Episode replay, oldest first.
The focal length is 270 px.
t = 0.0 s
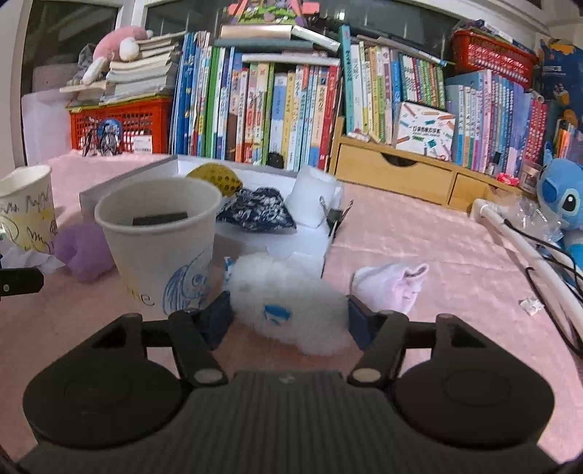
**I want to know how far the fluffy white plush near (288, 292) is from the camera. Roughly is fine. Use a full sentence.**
Seen from the camera, the fluffy white plush near (288, 292) lies at a depth of 12 centimetres.

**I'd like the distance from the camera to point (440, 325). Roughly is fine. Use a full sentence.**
Point (440, 325) lies at roughly 8 centimetres from the camera.

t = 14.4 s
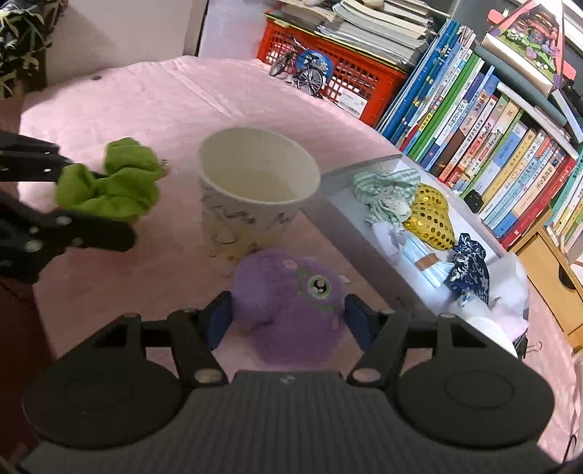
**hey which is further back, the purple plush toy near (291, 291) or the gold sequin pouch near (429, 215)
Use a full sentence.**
Looking at the purple plush toy near (291, 291) and the gold sequin pouch near (429, 215), the one further back is the gold sequin pouch.

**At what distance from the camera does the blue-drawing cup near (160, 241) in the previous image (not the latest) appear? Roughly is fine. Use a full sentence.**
The distance from the camera to the blue-drawing cup near (160, 241) in the previous image (not the latest) is 12 centimetres.

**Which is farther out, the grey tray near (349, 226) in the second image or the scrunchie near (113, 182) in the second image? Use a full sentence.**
Between the grey tray near (349, 226) in the second image and the scrunchie near (113, 182) in the second image, the object deeper in the scene is the grey tray.

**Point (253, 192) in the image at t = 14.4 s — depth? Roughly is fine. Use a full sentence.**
Along the camera's viewing axis, point (253, 192) in the image at t = 14.4 s is 19 centimetres out.

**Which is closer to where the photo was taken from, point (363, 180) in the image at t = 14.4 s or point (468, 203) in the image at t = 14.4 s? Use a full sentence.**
Weighing point (363, 180) in the image at t = 14.4 s against point (468, 203) in the image at t = 14.4 s for camera distance, the nearer is point (363, 180) in the image at t = 14.4 s.

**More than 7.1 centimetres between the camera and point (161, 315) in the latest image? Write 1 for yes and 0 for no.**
1

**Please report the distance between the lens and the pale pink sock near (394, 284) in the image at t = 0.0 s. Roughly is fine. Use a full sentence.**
From where the picture was taken, the pale pink sock near (394, 284) in the image at t = 0.0 s is about 18 centimetres away.

